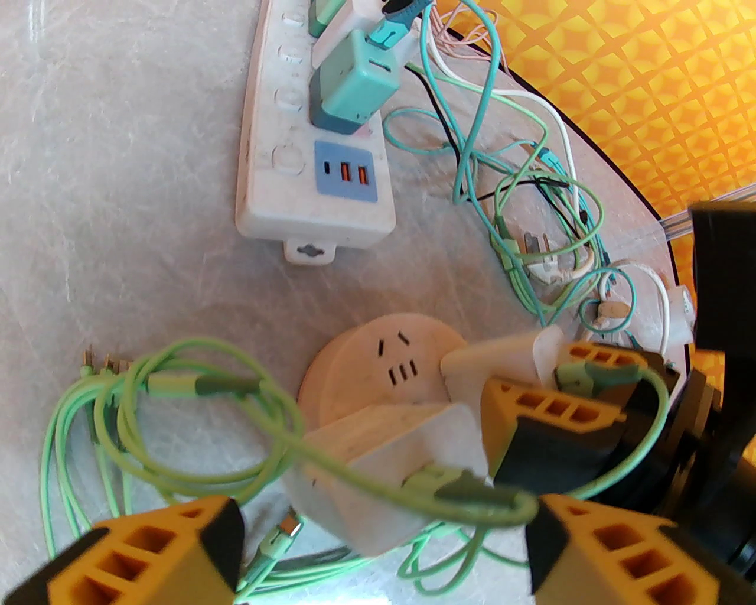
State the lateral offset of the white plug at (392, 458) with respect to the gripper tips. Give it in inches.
0.5 inches right
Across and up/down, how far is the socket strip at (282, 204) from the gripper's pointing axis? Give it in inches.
1.2 inches left, 2.0 inches up
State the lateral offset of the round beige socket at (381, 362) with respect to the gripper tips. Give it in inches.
0.5 inches right
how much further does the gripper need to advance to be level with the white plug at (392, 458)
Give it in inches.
0.9 inches
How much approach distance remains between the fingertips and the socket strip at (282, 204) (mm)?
111 millimetres
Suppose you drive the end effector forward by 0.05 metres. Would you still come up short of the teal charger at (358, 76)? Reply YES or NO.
YES
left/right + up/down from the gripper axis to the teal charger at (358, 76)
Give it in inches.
0.1 inches right, 4.3 inches up
